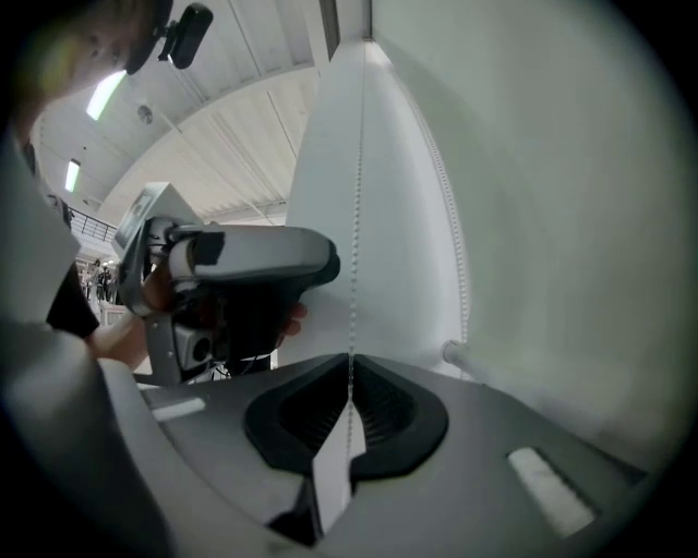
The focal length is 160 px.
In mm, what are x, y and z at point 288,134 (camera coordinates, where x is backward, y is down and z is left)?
(-1413, -1557, 689)

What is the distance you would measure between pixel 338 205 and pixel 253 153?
7.670 feet

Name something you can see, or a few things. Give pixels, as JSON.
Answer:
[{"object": "bead chain", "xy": [357, 218]}]

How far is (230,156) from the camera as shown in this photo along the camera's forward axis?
154.2 centimetres

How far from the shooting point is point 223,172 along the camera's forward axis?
5.845ft

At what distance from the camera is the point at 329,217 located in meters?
0.18

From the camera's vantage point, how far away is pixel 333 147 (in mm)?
206

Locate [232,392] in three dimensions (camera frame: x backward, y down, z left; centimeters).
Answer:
(-4.6, 4.4, 4.5)

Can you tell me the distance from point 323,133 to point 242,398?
32.0 centimetres

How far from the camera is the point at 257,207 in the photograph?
268.2cm

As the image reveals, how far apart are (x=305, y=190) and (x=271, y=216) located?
122.95 inches

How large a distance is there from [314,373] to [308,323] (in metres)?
0.09

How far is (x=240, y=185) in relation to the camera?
2128 mm

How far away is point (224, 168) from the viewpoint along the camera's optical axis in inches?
67.32

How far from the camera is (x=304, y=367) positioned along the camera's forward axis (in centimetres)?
7.9
